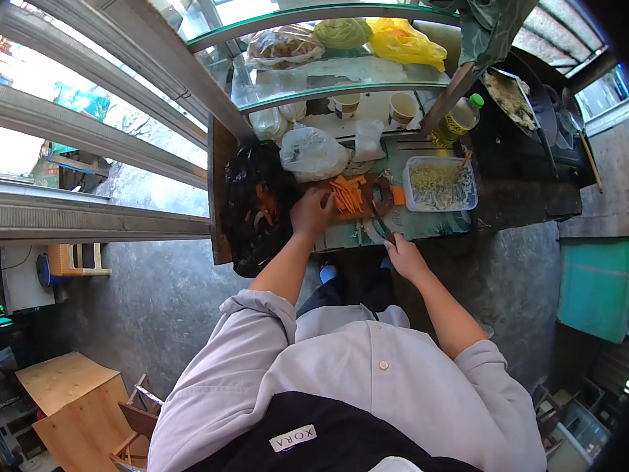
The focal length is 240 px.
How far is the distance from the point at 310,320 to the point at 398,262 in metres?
0.22

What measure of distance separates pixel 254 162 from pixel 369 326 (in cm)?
37.7

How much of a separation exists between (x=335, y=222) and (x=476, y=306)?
4.432ft

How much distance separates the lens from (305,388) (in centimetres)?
20.6

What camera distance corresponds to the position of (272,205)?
60.7 cm

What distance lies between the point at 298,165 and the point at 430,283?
1.232 ft

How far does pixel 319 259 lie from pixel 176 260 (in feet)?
3.12

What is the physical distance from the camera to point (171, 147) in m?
1.51

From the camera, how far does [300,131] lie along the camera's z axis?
513 millimetres

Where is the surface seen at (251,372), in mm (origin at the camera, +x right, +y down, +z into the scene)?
(-66, 147, 224)

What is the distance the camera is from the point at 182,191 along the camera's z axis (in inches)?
55.22

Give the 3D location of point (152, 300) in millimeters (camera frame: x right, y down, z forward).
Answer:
(-1179, 468, 1432)

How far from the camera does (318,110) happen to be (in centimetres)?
59.4

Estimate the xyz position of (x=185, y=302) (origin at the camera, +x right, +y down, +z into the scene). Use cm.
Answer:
(-87.1, 44.8, 142.8)

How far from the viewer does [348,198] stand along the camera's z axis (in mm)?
595

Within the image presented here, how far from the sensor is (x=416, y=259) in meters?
0.48

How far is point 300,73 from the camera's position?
54.4cm

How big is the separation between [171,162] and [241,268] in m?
0.29
